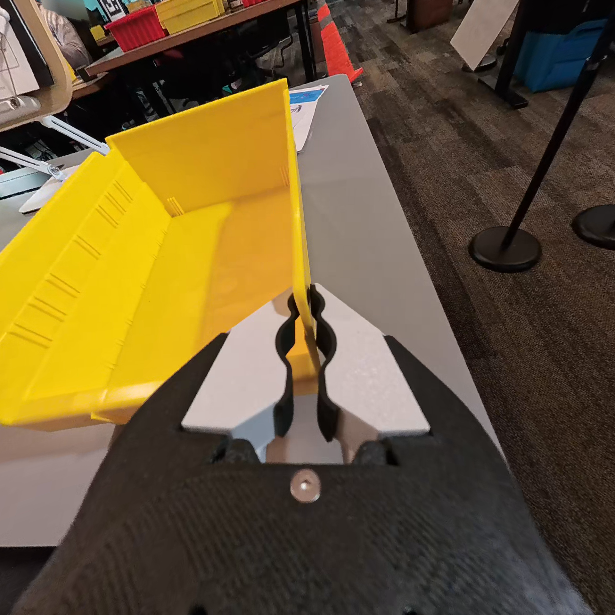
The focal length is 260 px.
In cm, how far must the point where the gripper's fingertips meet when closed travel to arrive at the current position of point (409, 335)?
8.9

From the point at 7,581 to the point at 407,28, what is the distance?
4864 mm

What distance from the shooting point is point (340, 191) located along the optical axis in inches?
12.24

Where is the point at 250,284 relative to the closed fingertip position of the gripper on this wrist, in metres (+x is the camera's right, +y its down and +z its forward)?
(-0.055, -0.008, 0.096)

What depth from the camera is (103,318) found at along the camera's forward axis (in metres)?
0.231

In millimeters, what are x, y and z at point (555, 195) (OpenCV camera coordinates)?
(1126, -510, 1173)

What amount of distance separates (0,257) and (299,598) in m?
0.261

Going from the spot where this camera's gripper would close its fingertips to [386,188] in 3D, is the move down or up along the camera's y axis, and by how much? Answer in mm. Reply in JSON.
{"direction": "up", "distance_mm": 121}

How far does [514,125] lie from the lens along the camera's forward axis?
1.534 m

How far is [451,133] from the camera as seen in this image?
1635mm

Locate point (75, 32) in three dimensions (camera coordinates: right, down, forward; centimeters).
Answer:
(-155.8, -184.2, 173.0)

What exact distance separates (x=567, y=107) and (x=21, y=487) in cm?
119.5

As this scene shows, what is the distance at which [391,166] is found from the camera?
1.576m

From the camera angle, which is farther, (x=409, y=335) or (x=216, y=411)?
(x=409, y=335)

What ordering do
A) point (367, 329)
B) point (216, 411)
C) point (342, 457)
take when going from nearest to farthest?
point (216, 411) < point (367, 329) < point (342, 457)

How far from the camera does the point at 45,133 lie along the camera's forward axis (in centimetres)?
168.3

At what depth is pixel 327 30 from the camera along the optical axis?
7.286 feet

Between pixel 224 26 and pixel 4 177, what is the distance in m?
1.194

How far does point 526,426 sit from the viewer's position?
730 mm

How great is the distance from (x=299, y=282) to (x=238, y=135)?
0.259 m

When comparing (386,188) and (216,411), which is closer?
(216,411)

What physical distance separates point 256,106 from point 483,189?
1.436 m

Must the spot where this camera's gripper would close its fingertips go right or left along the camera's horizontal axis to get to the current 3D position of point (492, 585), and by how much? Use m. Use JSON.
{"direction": "right", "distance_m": 0.028}

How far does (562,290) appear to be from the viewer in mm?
924

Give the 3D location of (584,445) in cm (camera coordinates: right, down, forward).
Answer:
(73.1, 36.3, 68.1)

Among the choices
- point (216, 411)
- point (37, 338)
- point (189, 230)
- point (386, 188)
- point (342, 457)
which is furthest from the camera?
point (189, 230)

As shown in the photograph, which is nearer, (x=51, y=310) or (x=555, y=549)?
(x=51, y=310)
